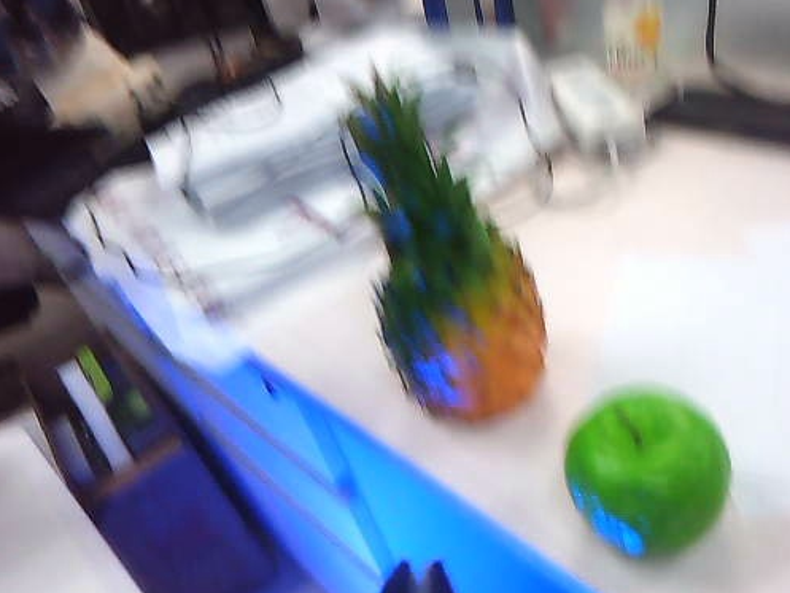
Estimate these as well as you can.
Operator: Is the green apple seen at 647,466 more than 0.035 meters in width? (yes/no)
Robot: yes
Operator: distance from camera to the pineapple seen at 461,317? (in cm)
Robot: Approximately 39 centimeters.
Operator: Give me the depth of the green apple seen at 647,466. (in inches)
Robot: Roughly 13 inches.
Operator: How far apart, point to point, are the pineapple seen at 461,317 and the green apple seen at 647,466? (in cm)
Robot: It's about 13 centimeters.
